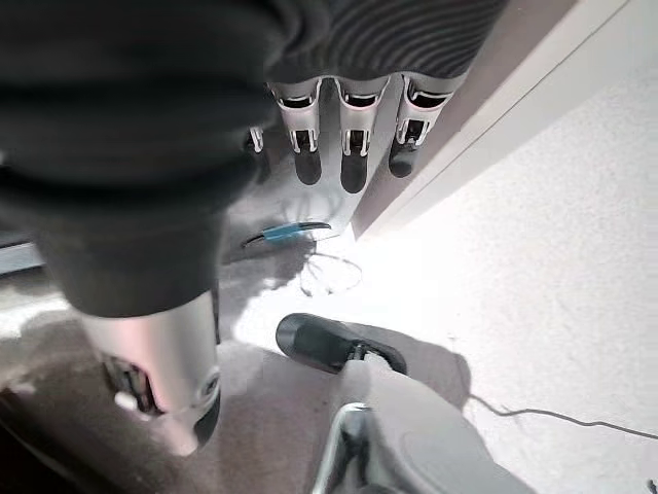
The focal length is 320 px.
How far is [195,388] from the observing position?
10.4 cm

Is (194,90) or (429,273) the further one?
(429,273)

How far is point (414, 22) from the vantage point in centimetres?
6.5

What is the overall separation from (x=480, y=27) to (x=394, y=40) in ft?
0.066

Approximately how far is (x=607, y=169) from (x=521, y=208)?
0.176 m

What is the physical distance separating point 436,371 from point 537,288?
21.4cm

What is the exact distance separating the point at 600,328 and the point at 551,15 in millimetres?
606

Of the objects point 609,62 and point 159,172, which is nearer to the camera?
point 159,172

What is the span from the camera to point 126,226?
57 mm

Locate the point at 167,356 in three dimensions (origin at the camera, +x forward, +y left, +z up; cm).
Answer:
(8.5, 3.8, -2.4)

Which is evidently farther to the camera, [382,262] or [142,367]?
[382,262]

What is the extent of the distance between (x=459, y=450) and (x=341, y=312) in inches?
13.07

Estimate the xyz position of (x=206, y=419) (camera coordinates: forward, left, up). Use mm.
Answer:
(123, 41, -59)

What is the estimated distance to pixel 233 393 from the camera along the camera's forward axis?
0.491 m

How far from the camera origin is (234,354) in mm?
500

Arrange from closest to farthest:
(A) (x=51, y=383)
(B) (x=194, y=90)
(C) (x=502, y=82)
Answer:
1. (B) (x=194, y=90)
2. (C) (x=502, y=82)
3. (A) (x=51, y=383)

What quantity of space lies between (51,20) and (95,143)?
15mm

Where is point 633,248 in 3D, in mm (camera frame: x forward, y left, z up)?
(546, -540, 23)

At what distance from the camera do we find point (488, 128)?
0.514 ft

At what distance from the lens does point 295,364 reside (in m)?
0.504

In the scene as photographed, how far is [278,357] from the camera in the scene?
504mm

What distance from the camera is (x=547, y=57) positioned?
0.110 m

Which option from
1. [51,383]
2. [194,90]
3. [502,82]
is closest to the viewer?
[194,90]
